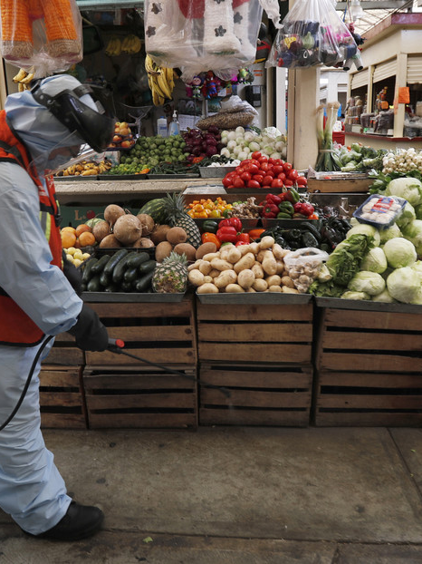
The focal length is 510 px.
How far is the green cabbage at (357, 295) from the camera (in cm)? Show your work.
Endpoints: (341, 294), (370, 297)
Real size ≈ 19.9 cm
Size in pixels = sqrt((370 - 341)^2 + (297 - 294)^2) = 29 px
Distance = focal length * real size / size in pixels = 510 * 19.9 / 29 = 350.0 cm
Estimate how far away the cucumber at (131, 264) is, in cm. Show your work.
Endpoints: (112, 279), (147, 252)
Real size ≈ 31.5 cm
Size in pixels = sqrt((147 - 112)^2 + (279 - 252)^2) = 44 px
Distance = focal length * real size / size in pixels = 510 * 31.5 / 44 = 365.1 cm
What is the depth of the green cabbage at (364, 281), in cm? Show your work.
Endpoints: (351, 278), (385, 287)
Real size ≈ 23.8 cm
Size in pixels = sqrt((385 - 351)^2 + (287 - 278)^2) = 35 px
Distance = focal length * real size / size in pixels = 510 * 23.8 / 35 = 346.8 cm
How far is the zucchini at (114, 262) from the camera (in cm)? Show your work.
Endpoints: (122, 248), (102, 282)
Real size ≈ 28.7 cm
Size in pixels = sqrt((122 - 102)^2 + (282 - 248)^2) = 39 px
Distance = focal length * real size / size in pixels = 510 * 28.7 / 39 = 375.3 cm
